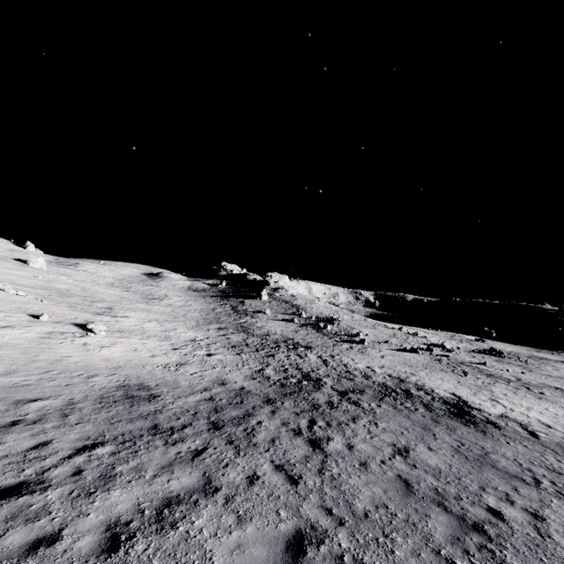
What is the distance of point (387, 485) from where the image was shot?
295 inches

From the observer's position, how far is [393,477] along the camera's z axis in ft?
26.1

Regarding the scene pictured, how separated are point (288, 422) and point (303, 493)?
505cm

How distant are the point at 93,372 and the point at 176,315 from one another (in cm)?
3597

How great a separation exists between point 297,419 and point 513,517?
744cm

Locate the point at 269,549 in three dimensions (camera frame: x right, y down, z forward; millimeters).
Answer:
(-221, 4627, 4879)

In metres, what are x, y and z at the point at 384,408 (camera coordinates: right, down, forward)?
(5.61, 6.92, 15.42)

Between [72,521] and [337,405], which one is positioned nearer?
[72,521]

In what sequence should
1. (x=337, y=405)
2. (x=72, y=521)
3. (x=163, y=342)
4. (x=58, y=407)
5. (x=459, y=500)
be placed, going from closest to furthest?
1. (x=72, y=521)
2. (x=459, y=500)
3. (x=58, y=407)
4. (x=337, y=405)
5. (x=163, y=342)

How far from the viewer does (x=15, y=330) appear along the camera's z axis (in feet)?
58.7

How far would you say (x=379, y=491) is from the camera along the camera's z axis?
281 inches

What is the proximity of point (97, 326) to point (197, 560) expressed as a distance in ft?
78.4

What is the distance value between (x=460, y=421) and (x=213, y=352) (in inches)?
767

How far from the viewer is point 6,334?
17.1 meters

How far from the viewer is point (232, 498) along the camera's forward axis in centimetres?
624

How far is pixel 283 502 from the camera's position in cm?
628

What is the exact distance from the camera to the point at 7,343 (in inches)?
636

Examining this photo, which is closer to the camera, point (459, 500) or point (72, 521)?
point (72, 521)

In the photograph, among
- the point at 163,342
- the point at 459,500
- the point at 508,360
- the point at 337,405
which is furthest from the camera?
the point at 508,360

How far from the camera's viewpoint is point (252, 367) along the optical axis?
74.3 feet

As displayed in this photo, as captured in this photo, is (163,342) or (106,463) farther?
(163,342)

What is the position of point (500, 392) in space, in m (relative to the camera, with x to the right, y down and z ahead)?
(18.33, 9.26, 23.61)

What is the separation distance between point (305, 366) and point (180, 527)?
20640 millimetres
